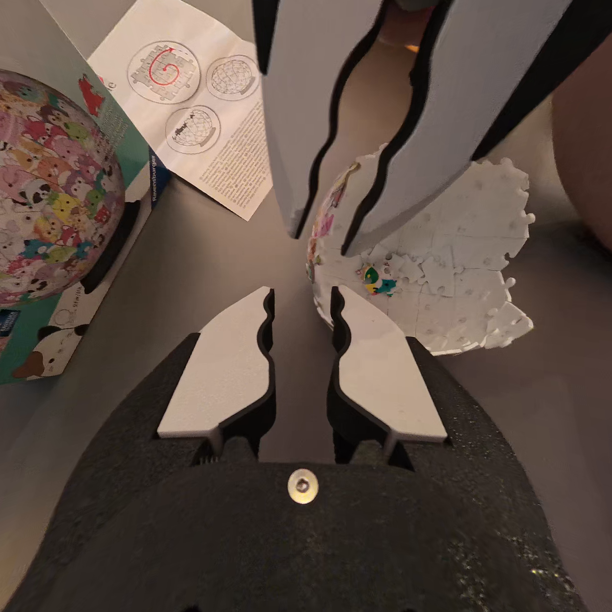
Operator: Guess how far the spot at pixel (70,137) is from the lens. Use a full sentence.
Robot: In camera coordinates, the spot at pixel (70,137) has a depth of 14.2 cm.
Operator: What's the distance to the spot at pixel (212,200) from the camera position? Use a full sentence.
Robot: The spot at pixel (212,200) lies at roughly 22.9 cm from the camera.
Operator: Distance of the spot at pixel (567,184) from the lens? Use a full sentence.
Robot: From the lens, the spot at pixel (567,184) is about 20.9 cm away.
Operator: How far is the spot at pixel (167,426) from me, looking through this camera? Use a full sentence.
Robot: The range from the camera to the spot at pixel (167,426) is 6.3 cm.
Operator: How far into the scene is the spot at pixel (558,38), counting from the camera? Use a full sentence.
Robot: The image puts the spot at pixel (558,38) at a depth of 6.4 cm.
